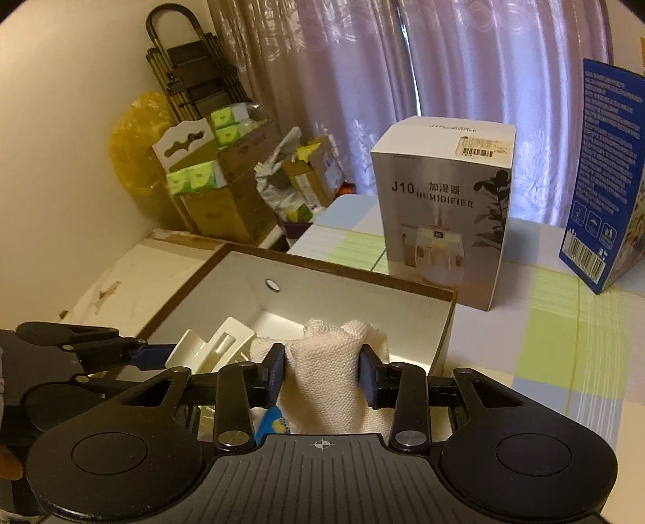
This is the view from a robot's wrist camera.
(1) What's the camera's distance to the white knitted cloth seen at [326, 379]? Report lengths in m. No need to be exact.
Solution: 0.12 m
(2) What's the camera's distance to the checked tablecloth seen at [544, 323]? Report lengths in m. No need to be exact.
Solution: 0.27 m
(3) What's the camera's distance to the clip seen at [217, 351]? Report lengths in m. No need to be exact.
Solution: 0.20 m
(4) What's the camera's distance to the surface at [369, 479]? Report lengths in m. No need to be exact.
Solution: 0.05 m
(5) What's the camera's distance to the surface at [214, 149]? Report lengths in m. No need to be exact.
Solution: 1.17 m
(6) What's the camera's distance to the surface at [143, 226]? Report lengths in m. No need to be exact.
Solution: 1.36 m
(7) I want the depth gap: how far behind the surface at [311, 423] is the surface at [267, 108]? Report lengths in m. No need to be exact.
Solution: 1.36 m
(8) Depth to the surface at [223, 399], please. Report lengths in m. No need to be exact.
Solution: 0.07 m
